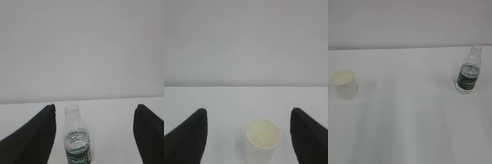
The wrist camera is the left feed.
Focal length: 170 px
- To center the bottle at (76,140) on the gripper's axis, what sideways and vertical motion is required in mm? Answer in a sentence.
- Lining up the fingers on the bottle at (76,140) means moving them 32 mm left and 192 mm down.
- I need the approach-axis distance from the fingertips to the bottle at (76,140). Give it in mm. Answer in a sentence.
- The bottle at (76,140) lies ahead of the gripper tips, along the gripper axis, by 163 mm.
